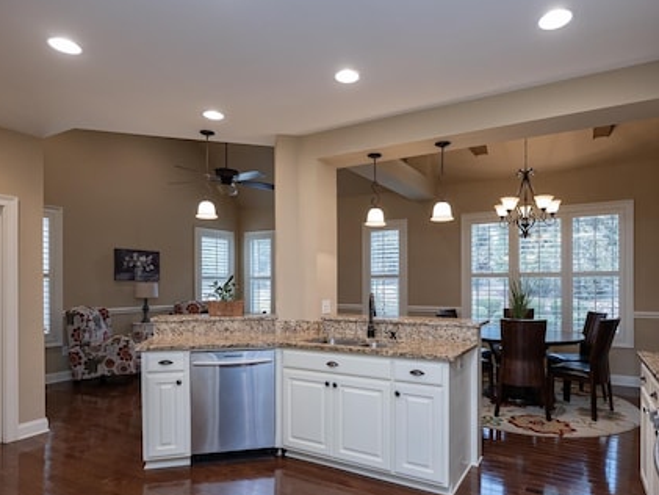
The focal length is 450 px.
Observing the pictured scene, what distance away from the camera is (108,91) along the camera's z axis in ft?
10.4

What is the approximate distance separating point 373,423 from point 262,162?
6.10m

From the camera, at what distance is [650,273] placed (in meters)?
5.19

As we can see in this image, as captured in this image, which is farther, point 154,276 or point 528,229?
point 154,276

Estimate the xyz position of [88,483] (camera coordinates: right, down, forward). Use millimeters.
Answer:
(-1568, 1550, 2943)

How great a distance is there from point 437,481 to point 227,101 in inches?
114

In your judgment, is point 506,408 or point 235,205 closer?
point 506,408

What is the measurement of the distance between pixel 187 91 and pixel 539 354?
3.55 metres

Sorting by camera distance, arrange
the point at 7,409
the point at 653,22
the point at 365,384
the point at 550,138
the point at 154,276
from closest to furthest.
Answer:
the point at 653,22
the point at 365,384
the point at 7,409
the point at 550,138
the point at 154,276

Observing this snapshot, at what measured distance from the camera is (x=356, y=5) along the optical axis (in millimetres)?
2121

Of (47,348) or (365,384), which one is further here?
(47,348)

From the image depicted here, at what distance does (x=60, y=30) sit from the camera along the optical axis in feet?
7.88

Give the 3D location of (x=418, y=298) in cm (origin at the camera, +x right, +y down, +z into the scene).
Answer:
(140, 80, 682)

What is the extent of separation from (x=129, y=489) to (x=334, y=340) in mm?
1716

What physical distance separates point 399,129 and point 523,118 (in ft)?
3.01

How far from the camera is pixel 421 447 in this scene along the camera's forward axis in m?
2.69

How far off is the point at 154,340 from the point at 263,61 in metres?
2.17

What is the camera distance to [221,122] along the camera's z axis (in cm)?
372

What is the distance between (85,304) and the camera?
653 cm

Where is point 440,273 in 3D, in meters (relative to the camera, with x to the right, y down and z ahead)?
(1.70, 0.40, 6.65)

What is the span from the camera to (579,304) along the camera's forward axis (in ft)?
18.4

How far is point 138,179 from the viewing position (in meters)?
7.39

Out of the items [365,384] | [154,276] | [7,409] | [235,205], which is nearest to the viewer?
[365,384]
